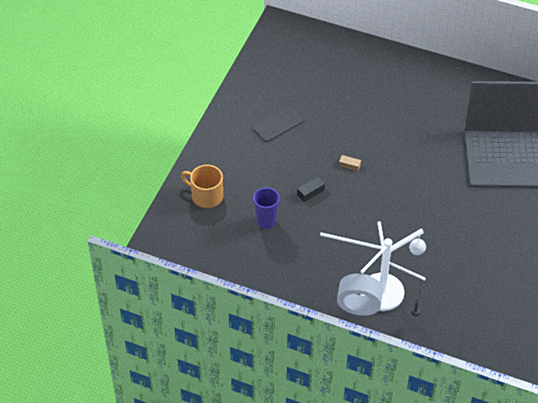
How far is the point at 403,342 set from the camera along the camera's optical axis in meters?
3.206

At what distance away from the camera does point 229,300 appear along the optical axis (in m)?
3.341

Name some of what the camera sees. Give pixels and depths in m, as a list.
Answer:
- box (310, 189): 3.732 m
- block (350, 163): 3.802 m

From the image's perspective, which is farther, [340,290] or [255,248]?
[255,248]

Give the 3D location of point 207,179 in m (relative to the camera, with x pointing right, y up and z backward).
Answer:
(-0.173, 0.062, -3.765)

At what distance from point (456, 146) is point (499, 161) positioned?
13.3 centimetres

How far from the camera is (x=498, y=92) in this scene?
148.88 inches

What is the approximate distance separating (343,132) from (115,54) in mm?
1532

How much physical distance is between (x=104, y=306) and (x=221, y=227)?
383mm

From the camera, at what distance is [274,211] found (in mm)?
3626

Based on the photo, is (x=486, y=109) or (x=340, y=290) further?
(x=486, y=109)

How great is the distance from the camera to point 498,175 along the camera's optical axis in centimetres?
378.7

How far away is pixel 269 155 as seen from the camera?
3847 mm

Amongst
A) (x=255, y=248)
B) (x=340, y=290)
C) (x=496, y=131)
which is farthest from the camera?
(x=496, y=131)

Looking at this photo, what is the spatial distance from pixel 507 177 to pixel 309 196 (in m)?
0.560

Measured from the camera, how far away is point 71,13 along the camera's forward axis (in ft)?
17.378

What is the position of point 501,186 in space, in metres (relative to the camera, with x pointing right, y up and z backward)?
(0.650, 0.041, -3.772)

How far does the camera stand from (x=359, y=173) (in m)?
3.807
